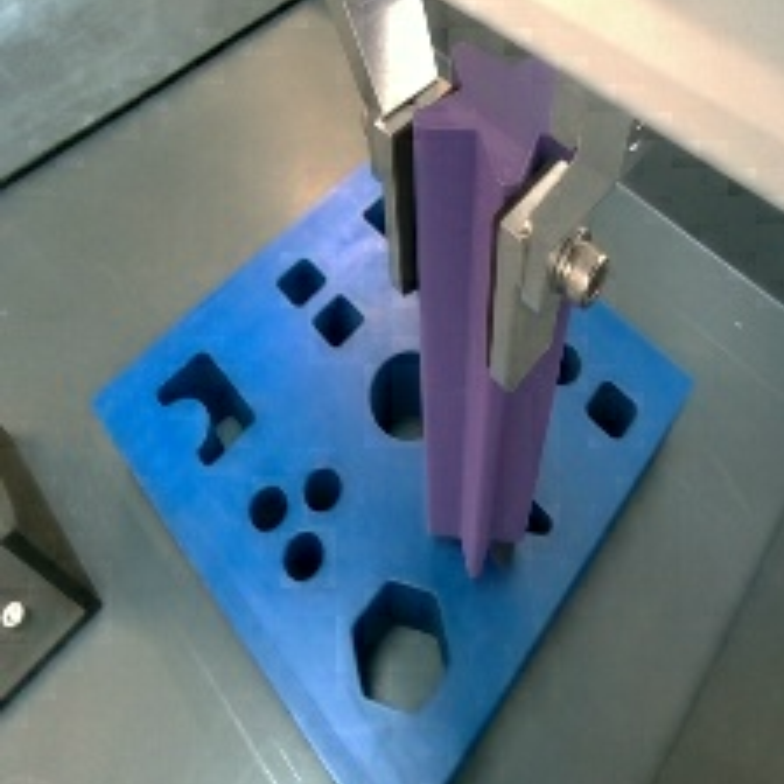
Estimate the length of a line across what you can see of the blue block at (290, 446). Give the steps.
Real size ≈ 23.6 cm
Edges: (147, 352), (551, 617)
Size in pixels = sqrt((551 - 147)^2 + (617 - 352)^2) = 483 px
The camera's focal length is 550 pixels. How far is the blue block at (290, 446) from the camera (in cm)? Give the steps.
Distance from the camera = focal length * real size / size in pixels = 550 * 23.6 / 483 = 26.9 cm
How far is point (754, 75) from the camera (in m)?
0.06
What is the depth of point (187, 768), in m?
0.26
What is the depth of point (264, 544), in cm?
25.3
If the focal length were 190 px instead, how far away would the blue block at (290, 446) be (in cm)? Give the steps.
Distance from the camera = focal length * real size / size in pixels = 190 * 23.6 / 483 = 9.3 cm
